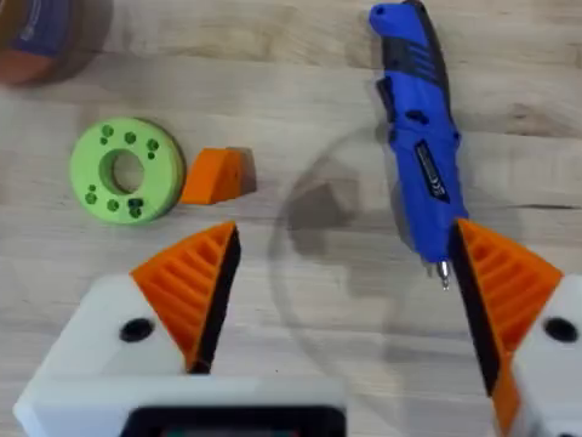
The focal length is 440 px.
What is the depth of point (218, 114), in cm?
37.6
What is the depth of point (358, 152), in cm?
37.6
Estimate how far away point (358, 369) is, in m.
0.40
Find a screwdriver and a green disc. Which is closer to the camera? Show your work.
Screwdriver: at (421, 138), depth ≈ 33.3 cm
Green disc: at (126, 170), depth ≈ 38.1 cm
Depths: 33.3 < 38.1
Closer: screwdriver
